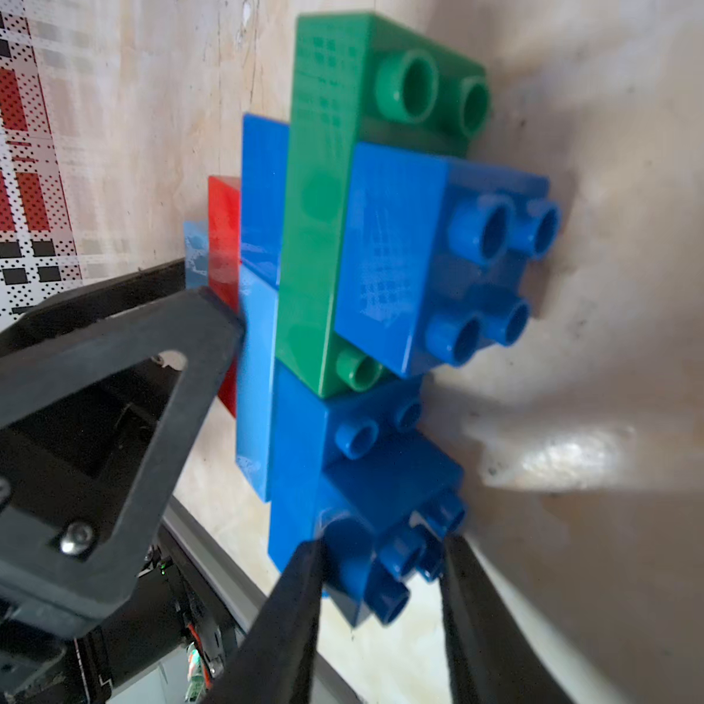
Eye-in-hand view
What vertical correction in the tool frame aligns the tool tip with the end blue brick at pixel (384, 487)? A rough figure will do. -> Up by 21 mm.
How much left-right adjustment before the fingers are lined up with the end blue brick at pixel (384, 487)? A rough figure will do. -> Right by 1 mm.
